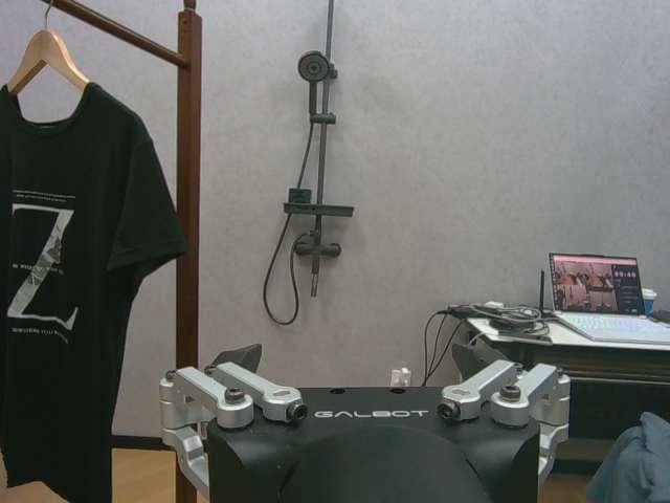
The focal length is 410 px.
1. Is the point at x=393, y=140 in front of the point at x=128, y=226, as seen from the camera? Write 1 for yes and 0 for no.
0
2. At what distance from the camera does the point at x=653, y=156 appear? I need it in meters. Tell me briefly.
The point at x=653, y=156 appears at a camera distance of 1.70 m.
3. Camera distance of the point at x=17, y=24? I need it in meters. Tell me briefly.
From where the picture was taken, the point at x=17, y=24 is about 1.68 m away.
